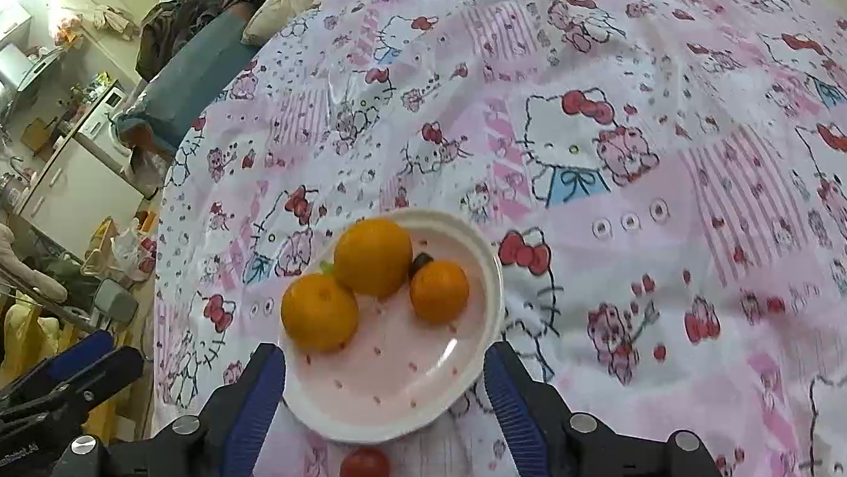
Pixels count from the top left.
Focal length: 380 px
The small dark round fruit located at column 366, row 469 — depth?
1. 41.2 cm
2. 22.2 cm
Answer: 2
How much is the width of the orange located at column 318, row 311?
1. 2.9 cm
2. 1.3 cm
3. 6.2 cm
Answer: 3
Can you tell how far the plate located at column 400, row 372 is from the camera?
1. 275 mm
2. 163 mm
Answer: 1
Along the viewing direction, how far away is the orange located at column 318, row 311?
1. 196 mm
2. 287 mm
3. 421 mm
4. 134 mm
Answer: 2
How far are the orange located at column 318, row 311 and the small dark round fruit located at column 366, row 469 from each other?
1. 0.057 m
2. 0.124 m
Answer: 2
